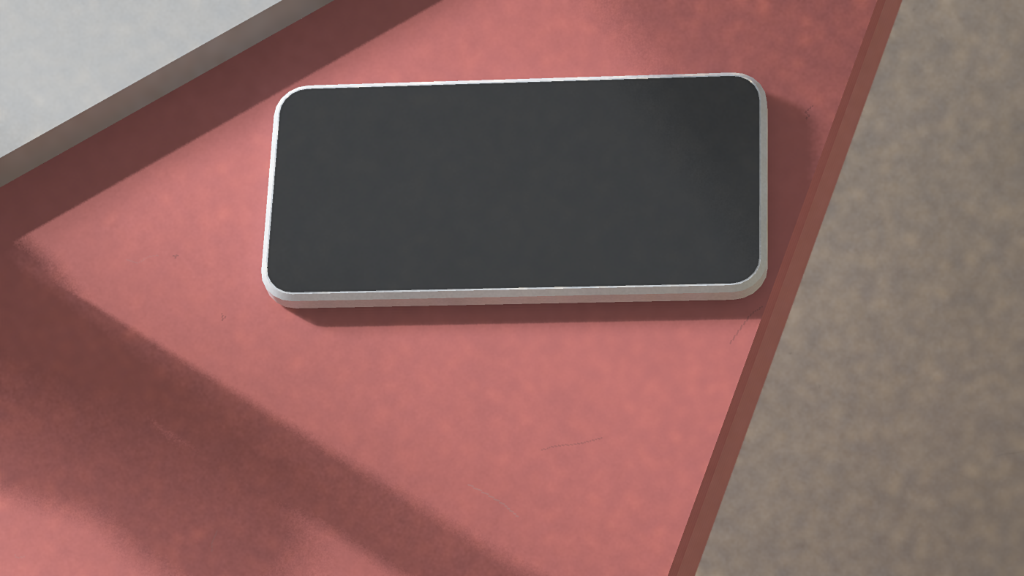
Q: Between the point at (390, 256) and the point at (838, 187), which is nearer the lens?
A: point at (390, 256)
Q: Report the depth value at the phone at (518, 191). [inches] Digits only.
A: 31.0
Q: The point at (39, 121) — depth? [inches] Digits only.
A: 31.9
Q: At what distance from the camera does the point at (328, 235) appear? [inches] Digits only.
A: 31.0
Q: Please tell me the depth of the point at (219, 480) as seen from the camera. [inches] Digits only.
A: 30.3
